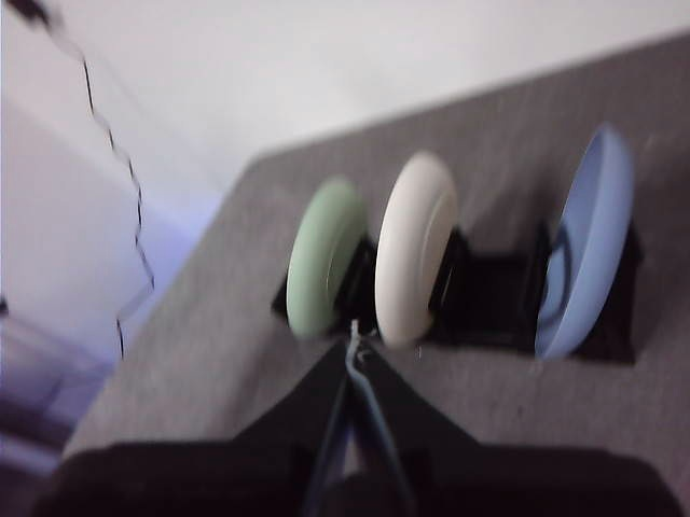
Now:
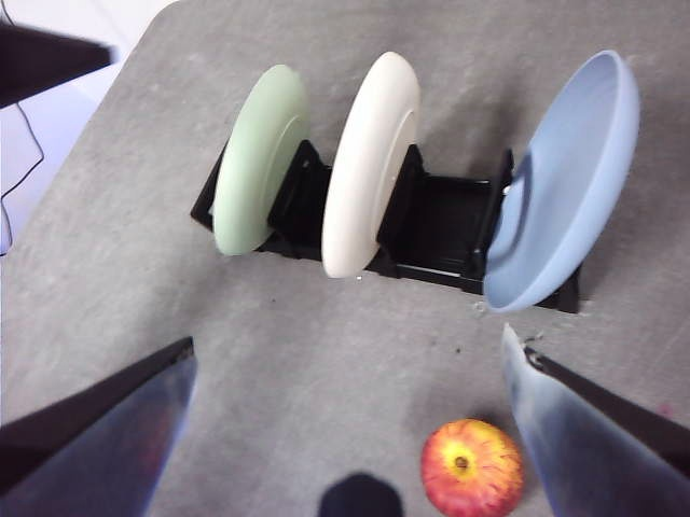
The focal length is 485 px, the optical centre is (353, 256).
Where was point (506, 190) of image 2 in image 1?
[548, 260]
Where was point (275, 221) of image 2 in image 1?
[341, 305]
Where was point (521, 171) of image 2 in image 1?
[559, 243]
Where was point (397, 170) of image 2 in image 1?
[443, 247]
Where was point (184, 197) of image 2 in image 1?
[267, 298]
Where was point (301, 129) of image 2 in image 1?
[361, 226]
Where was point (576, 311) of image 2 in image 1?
[633, 362]
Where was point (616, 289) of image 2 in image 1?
[666, 338]
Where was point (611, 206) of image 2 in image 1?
[619, 242]
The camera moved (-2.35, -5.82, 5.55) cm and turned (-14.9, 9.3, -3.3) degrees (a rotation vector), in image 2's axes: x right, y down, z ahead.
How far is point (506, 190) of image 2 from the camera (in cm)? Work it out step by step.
Match in image 1: (548, 260)
Lens distortion: small
With the camera's turn undone = (548, 260) rotated by (14.9, -9.3, 3.3) degrees = (468, 143)
Shift in y = 143 - 190 = -47 px
Pixels from centre = 143 - 256 = -113 px
Depth = (focal length * move down - pixels from centre * move ahead) / shift = (485 * (-5.82) - (-113) * 5.55) / (-47) = (-2822.7 - (-627.15)) / (-47) = -2195.55 / (-47) = 46.7 cm
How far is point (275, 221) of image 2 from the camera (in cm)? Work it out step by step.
Match in image 1: (341, 305)
Lens distortion: small
With the camera's turn undone = (341, 305) rotated by (14.9, -9.3, 3.3) degrees = (261, 174)
Shift in y = 174 - 221 = -47 px
Pixels from centre = 174 - 256 = -82 px
Depth = (focal length * move down - pixels from centre * move ahead) / shift = (485 * (-5.82) - (-82) * 5.55) / (-47) = (-2822.7 - (-455.1)) / (-47) = -2367.6 / (-47) = 50.4 cm
